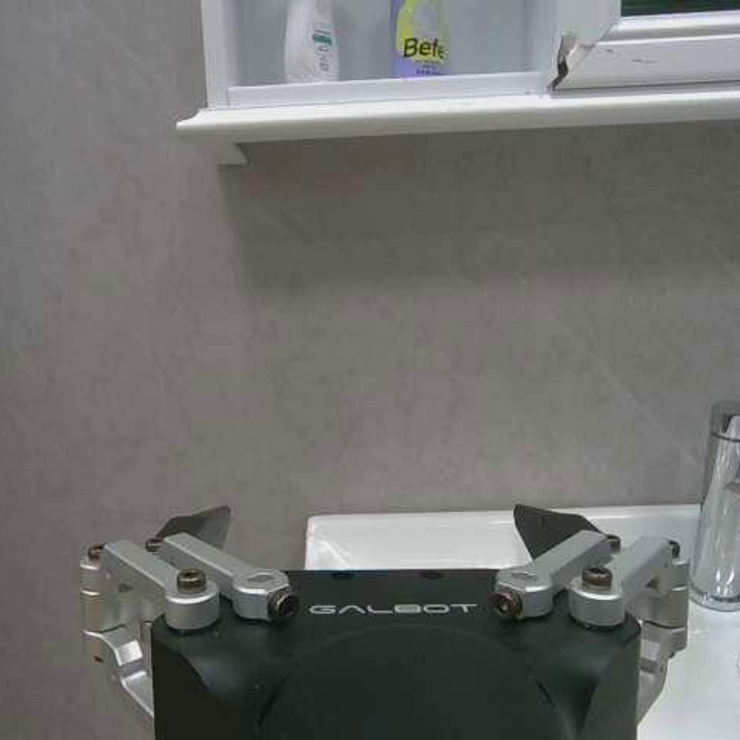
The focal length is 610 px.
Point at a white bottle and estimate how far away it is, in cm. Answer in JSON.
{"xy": [310, 39], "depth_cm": 49.3}
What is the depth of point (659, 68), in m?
0.456
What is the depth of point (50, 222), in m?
0.612
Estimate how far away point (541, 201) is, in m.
0.587
